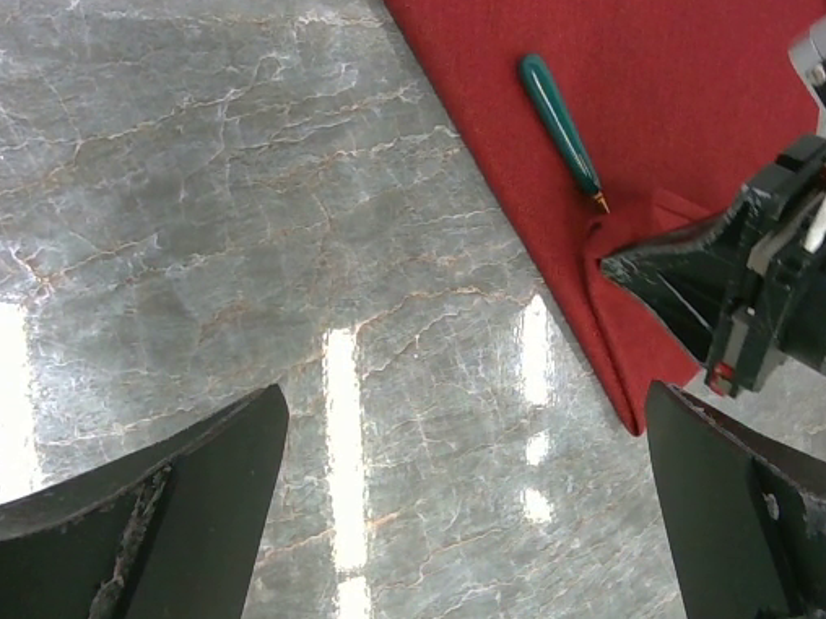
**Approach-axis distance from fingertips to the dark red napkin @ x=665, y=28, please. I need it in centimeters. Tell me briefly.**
Something like 30.9 cm.

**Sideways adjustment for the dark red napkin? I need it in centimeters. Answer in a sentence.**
I'd say 12.3 cm right.

